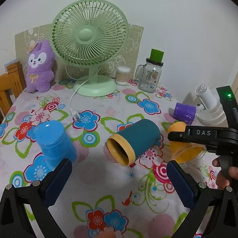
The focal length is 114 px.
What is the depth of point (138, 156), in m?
0.206
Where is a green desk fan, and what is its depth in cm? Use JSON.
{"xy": [89, 43], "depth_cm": 22.5}
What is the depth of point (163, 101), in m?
0.434
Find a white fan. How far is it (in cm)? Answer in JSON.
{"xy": [209, 106], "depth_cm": 55.1}
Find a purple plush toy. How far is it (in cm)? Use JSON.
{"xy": [40, 68], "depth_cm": 31.7}
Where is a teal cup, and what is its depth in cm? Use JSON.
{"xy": [133, 142], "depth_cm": 20.0}
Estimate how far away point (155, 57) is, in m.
0.366
